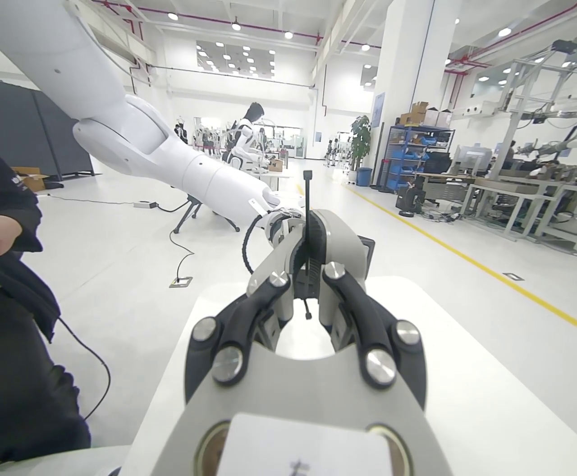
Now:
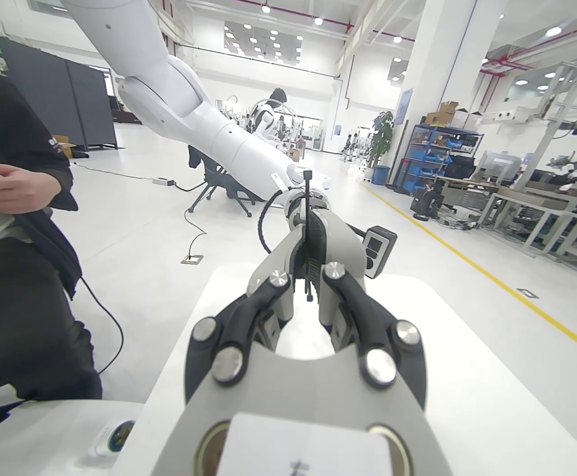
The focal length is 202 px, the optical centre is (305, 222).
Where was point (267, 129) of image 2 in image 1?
[248, 143]
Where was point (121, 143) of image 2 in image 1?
[98, 169]
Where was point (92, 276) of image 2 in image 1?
[73, 313]
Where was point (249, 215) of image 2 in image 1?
[238, 230]
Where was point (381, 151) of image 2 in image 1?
[362, 153]
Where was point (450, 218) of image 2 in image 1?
[433, 212]
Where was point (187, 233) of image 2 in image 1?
[174, 255]
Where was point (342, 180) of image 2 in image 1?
[328, 184]
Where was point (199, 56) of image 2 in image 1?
[173, 76]
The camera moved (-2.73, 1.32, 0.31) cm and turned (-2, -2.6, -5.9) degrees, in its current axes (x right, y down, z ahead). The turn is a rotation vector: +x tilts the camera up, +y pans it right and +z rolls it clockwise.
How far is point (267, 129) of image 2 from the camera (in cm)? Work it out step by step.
Match in image 1: (248, 143)
Lens distortion: small
With the camera's turn undone = (248, 143) rotated by (2, 2.6, 5.9) degrees = (266, 131)
Disparity in y = 131 - 129 = 2 px, too small to triangulate
Depth by eye: about 256.8 cm
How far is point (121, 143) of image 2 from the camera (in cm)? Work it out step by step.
Match in image 1: (98, 169)
Lens distortion: small
With the camera's turn undone = (98, 169) rotated by (2, 2.6, 5.9) degrees = (120, 144)
Disparity in x = 120 - 121 = -1 px, too small to triangulate
Depth by eye: about 455.8 cm
